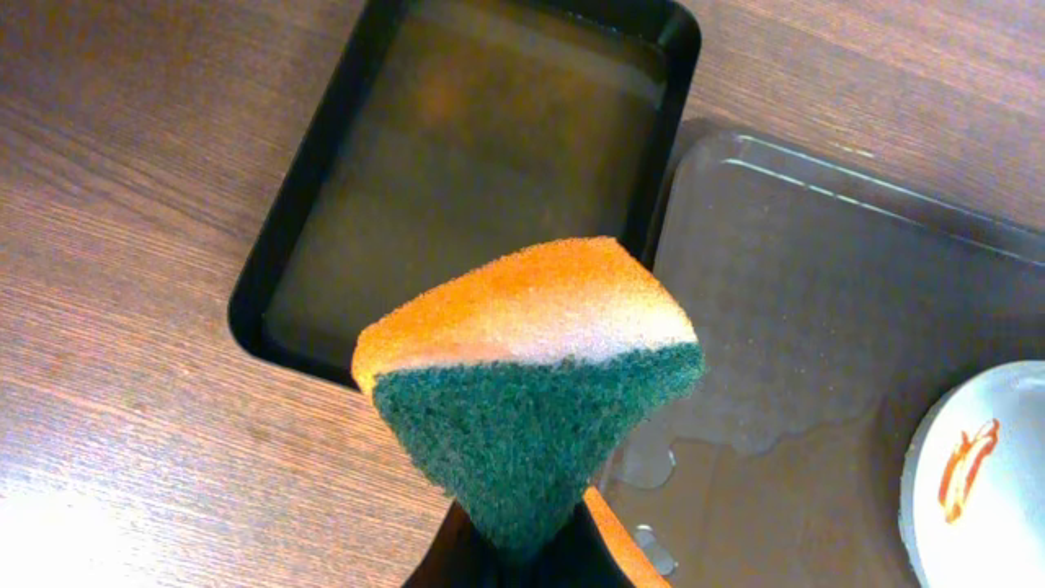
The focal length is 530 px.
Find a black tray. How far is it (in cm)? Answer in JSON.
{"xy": [422, 190], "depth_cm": 31.4}
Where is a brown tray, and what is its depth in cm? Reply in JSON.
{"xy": [858, 291], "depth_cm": 34.0}
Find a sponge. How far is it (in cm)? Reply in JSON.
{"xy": [513, 369], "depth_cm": 6.4}
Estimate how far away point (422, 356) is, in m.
0.065
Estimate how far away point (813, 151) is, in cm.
35.6
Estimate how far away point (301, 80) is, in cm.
32.1
